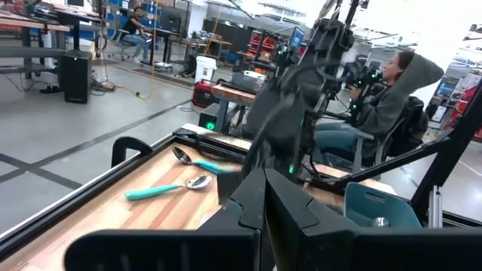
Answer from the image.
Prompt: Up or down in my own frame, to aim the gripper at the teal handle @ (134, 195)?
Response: down

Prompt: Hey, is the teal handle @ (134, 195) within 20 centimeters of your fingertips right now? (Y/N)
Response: N

